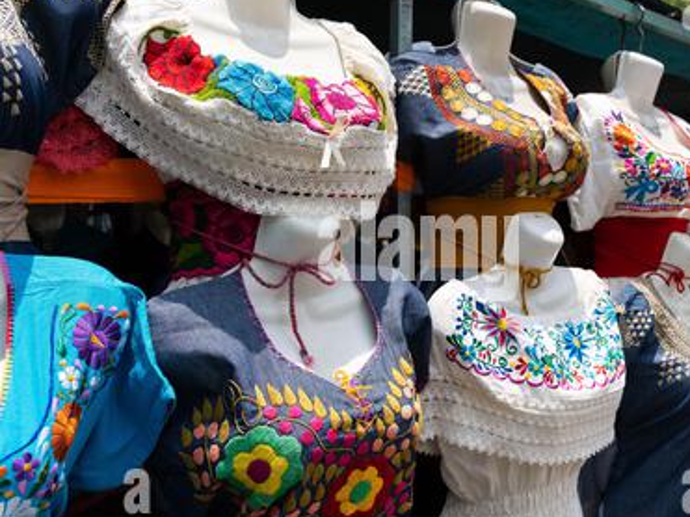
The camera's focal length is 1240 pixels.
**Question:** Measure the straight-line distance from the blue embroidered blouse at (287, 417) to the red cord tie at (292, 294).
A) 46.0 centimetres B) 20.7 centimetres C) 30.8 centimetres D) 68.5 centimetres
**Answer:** B)

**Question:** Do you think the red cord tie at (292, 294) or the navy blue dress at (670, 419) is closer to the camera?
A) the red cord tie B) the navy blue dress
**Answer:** A)

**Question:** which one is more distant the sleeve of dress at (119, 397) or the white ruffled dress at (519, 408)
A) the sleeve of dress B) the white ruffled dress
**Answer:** B)

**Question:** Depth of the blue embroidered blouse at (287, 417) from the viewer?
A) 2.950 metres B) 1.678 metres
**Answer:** B)

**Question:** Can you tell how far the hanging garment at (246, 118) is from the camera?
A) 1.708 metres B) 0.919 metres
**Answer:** A)

